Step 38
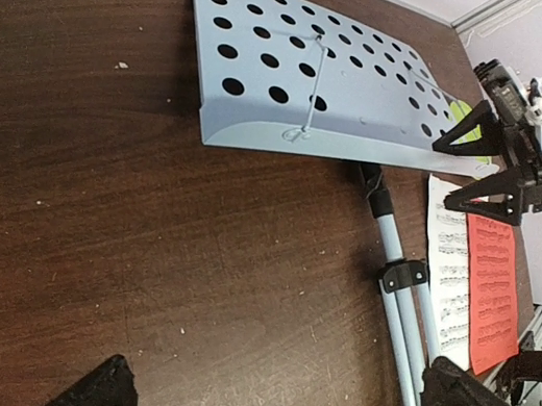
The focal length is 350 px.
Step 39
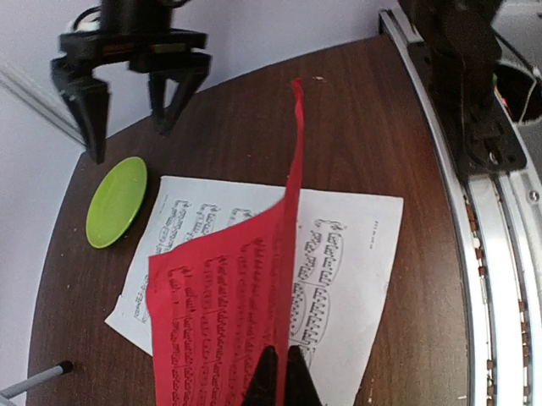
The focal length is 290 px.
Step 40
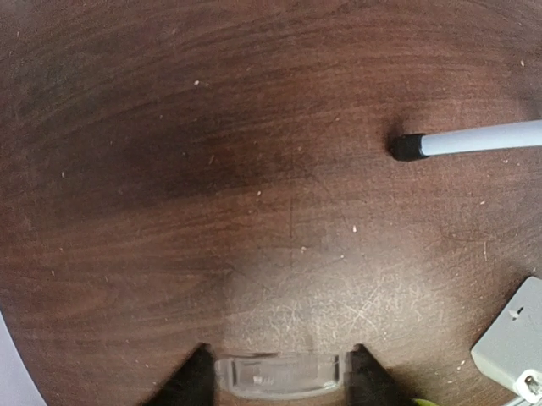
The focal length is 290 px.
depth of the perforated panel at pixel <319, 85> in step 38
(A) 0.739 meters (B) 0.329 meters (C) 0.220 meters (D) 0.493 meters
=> B
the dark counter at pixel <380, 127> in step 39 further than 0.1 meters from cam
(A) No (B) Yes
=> B
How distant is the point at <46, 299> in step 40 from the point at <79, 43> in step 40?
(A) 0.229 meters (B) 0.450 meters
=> A
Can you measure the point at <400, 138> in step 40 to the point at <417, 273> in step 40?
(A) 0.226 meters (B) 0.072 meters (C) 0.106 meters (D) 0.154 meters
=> C
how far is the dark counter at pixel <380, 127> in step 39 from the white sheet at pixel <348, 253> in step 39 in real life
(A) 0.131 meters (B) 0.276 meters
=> A
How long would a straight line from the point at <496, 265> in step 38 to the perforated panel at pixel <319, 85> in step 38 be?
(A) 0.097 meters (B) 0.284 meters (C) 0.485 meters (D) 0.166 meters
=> C
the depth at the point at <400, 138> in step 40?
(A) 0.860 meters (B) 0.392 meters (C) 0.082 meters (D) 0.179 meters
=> D
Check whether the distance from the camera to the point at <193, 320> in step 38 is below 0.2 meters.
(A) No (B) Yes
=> A
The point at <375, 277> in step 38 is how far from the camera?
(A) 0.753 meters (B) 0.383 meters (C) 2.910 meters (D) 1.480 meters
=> B
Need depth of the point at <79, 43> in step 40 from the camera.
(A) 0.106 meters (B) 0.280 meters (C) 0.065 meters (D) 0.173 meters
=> D
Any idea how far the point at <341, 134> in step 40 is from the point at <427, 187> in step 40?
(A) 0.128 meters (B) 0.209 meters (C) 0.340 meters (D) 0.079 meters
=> D
